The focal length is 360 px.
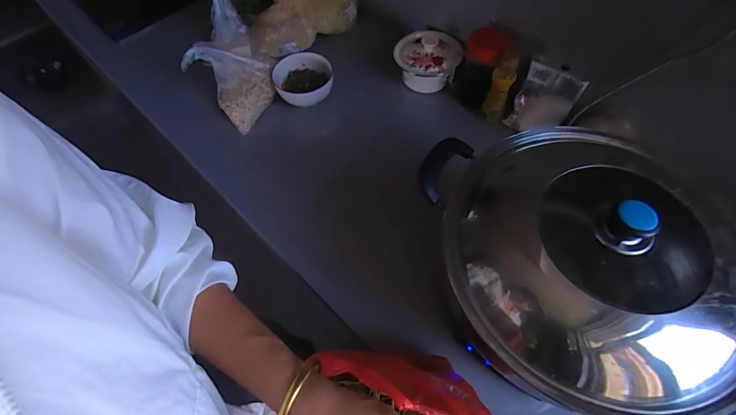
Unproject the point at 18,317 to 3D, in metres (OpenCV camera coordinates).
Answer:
(-0.152, 0.048, 0.156)

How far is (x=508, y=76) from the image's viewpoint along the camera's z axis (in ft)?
2.195

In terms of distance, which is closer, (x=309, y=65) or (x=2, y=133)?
(x=2, y=133)

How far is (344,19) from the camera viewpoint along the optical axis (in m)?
0.903

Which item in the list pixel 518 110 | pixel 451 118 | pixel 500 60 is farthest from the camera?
pixel 451 118

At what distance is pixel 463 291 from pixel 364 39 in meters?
0.777

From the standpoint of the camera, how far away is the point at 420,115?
844 millimetres

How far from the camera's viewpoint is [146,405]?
19.2cm

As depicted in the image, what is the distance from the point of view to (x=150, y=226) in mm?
292

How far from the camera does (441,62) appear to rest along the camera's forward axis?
756 mm

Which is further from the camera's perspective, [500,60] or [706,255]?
[500,60]

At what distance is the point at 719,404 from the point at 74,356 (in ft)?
1.594

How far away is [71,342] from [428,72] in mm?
721

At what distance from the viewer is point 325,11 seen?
2.849 feet

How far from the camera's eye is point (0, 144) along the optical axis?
0.176 meters

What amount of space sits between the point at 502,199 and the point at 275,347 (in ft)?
1.117

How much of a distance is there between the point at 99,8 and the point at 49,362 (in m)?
1.404

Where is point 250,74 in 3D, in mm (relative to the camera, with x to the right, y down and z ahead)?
(-249, -284, 763)

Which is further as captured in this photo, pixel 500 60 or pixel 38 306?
pixel 500 60

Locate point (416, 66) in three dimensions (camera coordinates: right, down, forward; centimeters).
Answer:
(10.2, -29.7, 75.6)

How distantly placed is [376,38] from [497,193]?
0.641m

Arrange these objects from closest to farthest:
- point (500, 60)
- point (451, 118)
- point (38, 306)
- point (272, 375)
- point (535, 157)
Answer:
point (38, 306) → point (272, 375) → point (535, 157) → point (500, 60) → point (451, 118)

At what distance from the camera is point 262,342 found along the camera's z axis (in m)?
0.279
